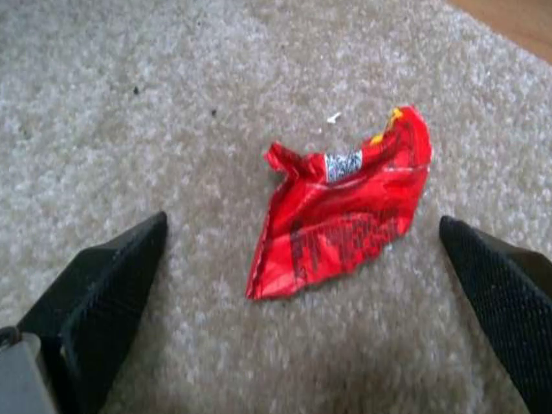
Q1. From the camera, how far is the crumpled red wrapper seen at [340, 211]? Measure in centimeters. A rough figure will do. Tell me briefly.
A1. Close to 11 centimetres.

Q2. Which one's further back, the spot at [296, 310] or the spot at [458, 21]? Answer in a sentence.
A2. The spot at [458, 21] is further.

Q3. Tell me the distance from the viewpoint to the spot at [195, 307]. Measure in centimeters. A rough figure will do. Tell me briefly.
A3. Roughly 10 centimetres.

